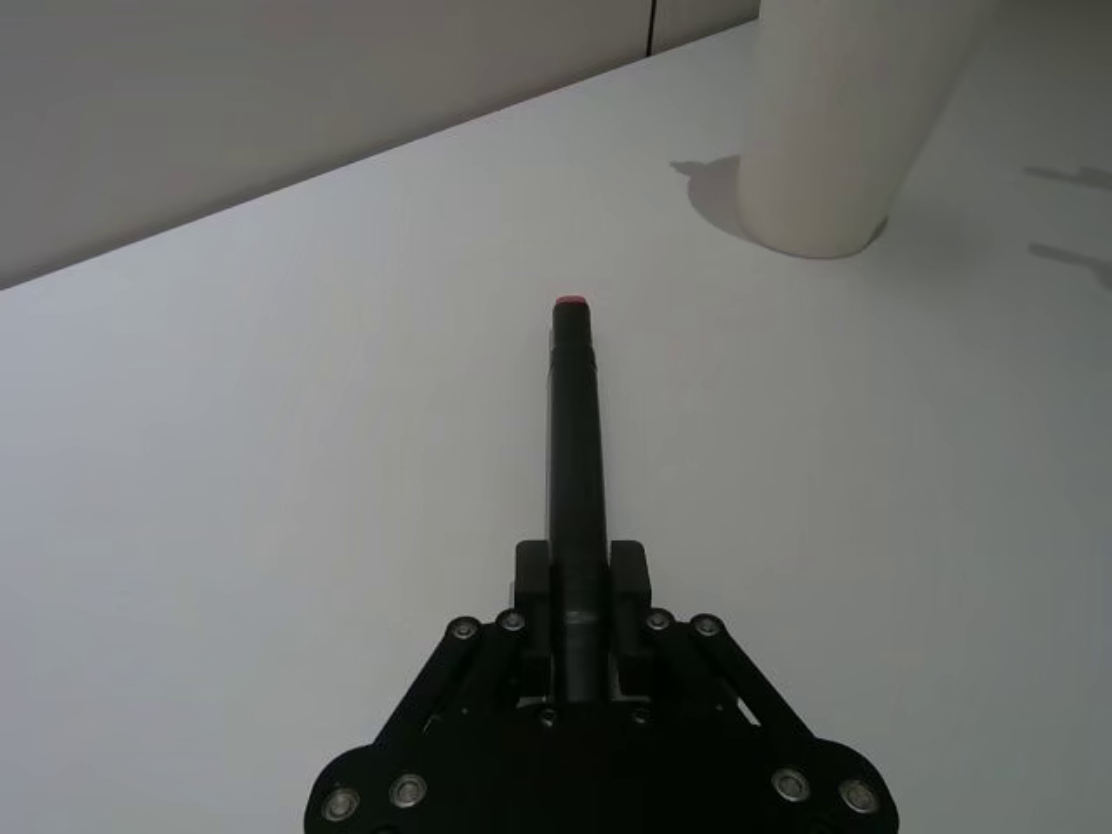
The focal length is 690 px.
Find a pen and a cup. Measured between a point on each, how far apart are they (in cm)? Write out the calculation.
Pen: at (574, 450), depth: about 19.2 cm
Cup: at (843, 141), depth: about 25.4 cm
Gap across the image: about 15.2 cm
Depth gap = 25.4 - 19.2 = 6.2 cm
Total distance = sqrt(gap across the image^2 + depth gap^2) = sqrt(15.2^2 + 6.2^2) = 16.4 cm
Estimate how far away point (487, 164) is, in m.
0.347
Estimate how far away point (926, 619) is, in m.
0.178
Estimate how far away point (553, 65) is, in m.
0.411
